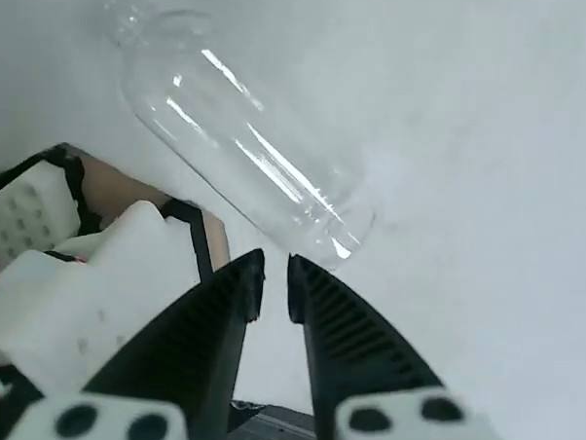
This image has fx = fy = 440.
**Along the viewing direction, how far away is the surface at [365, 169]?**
I'd say 18.0 centimeters.

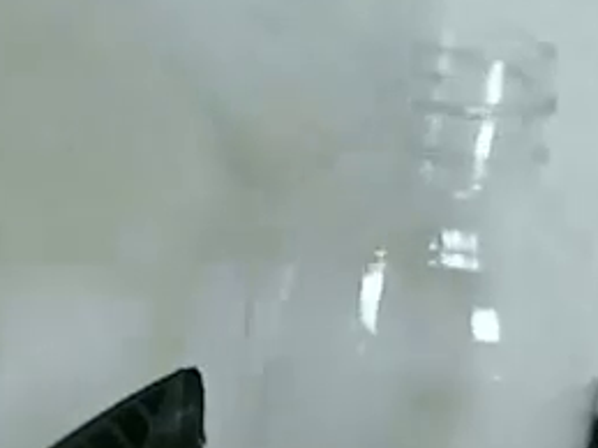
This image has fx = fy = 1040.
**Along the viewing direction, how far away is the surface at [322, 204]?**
I'd say 13.4 centimeters.

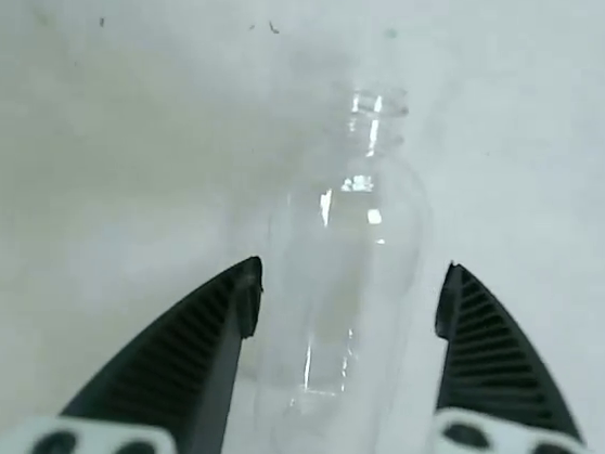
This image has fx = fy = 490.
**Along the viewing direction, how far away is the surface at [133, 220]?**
I'd say 13.9 centimeters.

